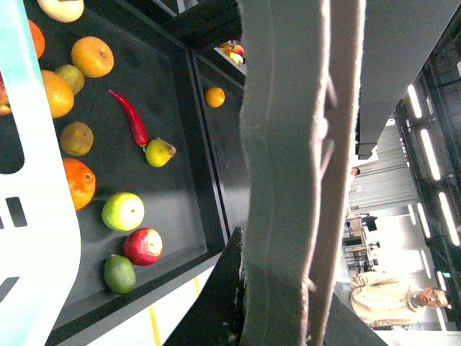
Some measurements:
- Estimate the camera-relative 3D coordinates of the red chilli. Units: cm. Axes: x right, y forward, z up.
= -22.4, 70.5, 11.2
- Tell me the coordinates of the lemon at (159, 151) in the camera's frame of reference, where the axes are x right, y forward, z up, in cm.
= -17.6, 71.8, 6.0
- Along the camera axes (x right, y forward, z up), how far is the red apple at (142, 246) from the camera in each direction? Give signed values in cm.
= -17.7, 58.4, -14.5
